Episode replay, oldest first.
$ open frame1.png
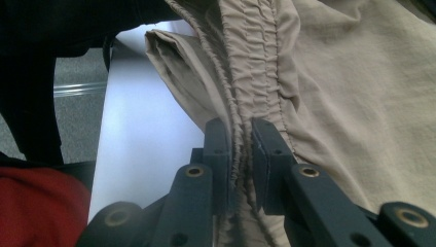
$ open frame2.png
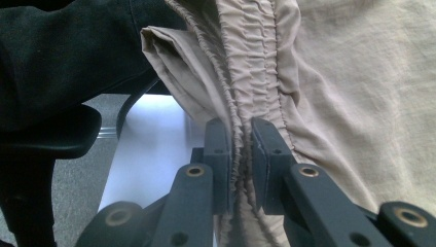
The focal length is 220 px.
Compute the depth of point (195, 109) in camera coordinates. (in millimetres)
Around 138 mm
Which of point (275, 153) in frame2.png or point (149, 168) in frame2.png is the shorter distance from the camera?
Point (275, 153) in frame2.png
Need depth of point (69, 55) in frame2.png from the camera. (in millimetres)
Around 236 mm
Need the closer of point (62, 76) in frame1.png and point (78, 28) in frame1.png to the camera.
Point (78, 28) in frame1.png
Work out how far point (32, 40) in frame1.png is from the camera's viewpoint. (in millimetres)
Around 254 mm
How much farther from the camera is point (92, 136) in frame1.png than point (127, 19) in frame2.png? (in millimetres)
787 mm
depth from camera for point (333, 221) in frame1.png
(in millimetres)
Around 51 mm
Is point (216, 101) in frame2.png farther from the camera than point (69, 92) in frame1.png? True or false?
False
